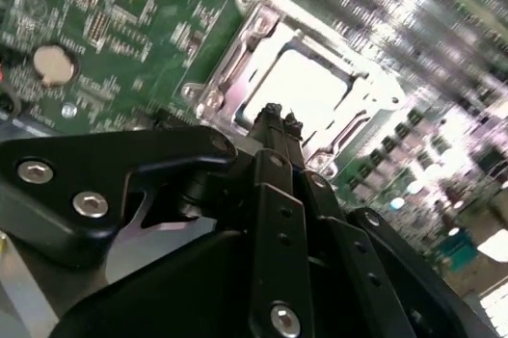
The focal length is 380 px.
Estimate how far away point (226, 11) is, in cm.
18.2
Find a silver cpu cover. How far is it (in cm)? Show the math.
Location: (285, 60)
Edges: (225, 52), (372, 115)
Size in pixels = √((372 − 225)² + (115 − 52)²) = 160 px
Real size ≈ 8.4 cm
Depth = focal length × real size / size in pixels = 380 × 8.4 / 160 = 19.9 cm
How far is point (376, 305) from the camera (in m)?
0.07
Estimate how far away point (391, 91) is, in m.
0.20
